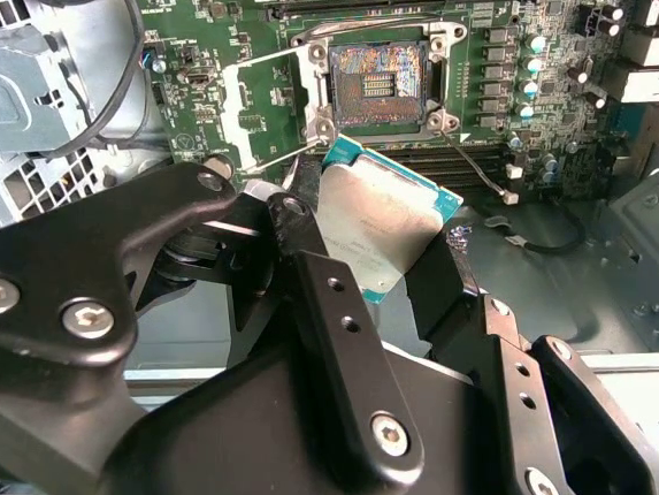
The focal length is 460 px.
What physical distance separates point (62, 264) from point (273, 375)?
37 mm

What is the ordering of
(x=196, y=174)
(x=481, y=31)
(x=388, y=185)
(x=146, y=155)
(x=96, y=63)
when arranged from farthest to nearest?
(x=146, y=155) → (x=96, y=63) → (x=481, y=31) → (x=388, y=185) → (x=196, y=174)

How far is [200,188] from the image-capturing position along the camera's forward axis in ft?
0.33

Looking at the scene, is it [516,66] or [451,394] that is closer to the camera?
[451,394]

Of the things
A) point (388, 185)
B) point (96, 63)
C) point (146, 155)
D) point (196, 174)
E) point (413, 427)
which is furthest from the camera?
point (146, 155)

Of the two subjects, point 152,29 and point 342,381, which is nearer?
point 342,381

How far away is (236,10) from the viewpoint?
25.8 centimetres

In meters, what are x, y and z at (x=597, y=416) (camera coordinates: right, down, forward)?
(0.055, 0.035, 0.091)

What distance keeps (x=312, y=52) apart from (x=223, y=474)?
0.25 metres

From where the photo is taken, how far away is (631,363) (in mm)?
204

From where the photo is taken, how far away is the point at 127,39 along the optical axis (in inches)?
10.98

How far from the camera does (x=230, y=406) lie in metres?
0.06

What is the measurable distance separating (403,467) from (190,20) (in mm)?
276

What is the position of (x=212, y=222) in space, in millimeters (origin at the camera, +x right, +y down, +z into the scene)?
(-27, -6, 105)

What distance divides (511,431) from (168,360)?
0.620 feet

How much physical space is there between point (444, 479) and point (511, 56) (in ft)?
0.87

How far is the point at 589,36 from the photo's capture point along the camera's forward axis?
25.6cm

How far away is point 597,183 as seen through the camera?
31.1cm

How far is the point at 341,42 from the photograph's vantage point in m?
0.27

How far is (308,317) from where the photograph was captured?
8.0 centimetres

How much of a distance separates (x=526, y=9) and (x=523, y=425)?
252mm

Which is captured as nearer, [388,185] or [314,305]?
[314,305]

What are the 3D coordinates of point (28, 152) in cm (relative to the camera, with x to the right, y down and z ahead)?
(-16.4, -5.2, 25.0)
